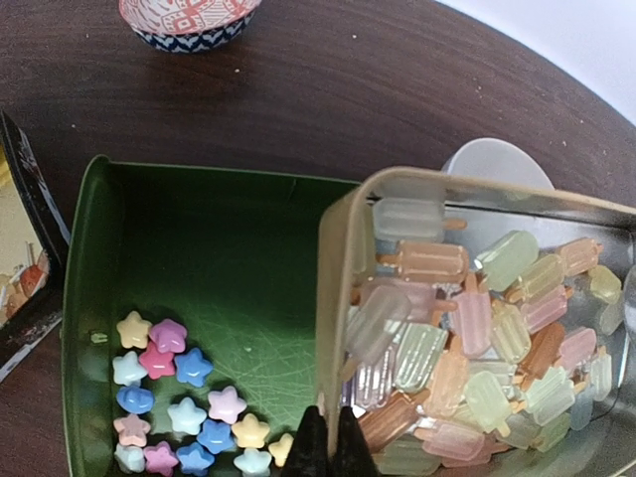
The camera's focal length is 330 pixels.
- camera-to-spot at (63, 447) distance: 156 millimetres
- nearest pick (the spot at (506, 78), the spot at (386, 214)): the spot at (386, 214)
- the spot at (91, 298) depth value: 148 millimetres
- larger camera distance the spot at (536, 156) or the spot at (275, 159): the spot at (536, 156)
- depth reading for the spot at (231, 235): 213 millimetres
